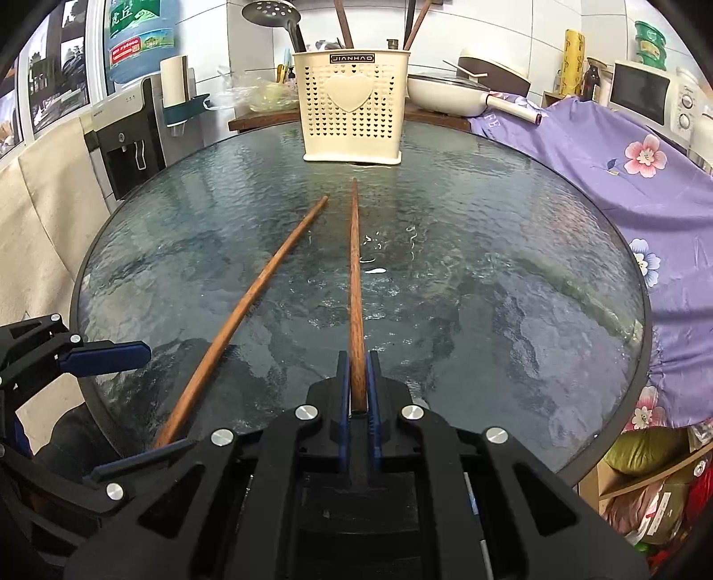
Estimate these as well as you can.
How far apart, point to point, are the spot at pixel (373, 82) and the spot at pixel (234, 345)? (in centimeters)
Around 31.5 cm.
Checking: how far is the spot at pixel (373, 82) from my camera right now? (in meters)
It's 0.260 m away.
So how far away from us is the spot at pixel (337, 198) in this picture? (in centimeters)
Maybe 26.6 cm.
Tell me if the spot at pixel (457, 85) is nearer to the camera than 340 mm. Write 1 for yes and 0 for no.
0
